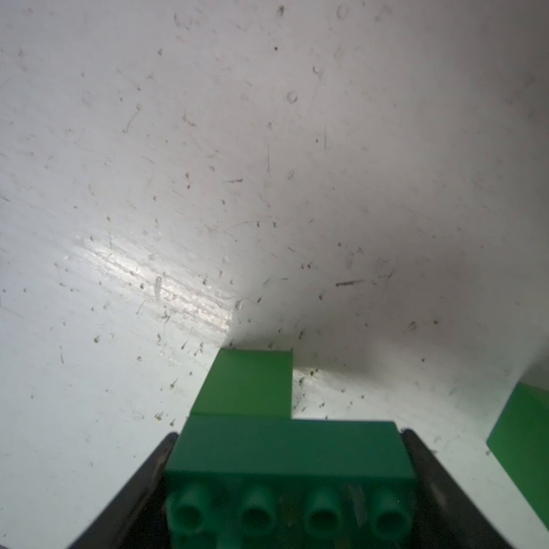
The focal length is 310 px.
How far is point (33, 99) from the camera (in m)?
0.106
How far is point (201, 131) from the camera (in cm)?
10.8
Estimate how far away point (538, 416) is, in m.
0.120
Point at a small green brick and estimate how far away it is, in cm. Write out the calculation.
Location: (270, 483)
Endpoints: (167, 482), (416, 482)
Size in pixels = 416 − 167 = 249 px
Real size ≈ 5.8 cm
Depth = focal length × real size ÷ size in pixels = 310 × 5.8 ÷ 249 = 7.2 cm
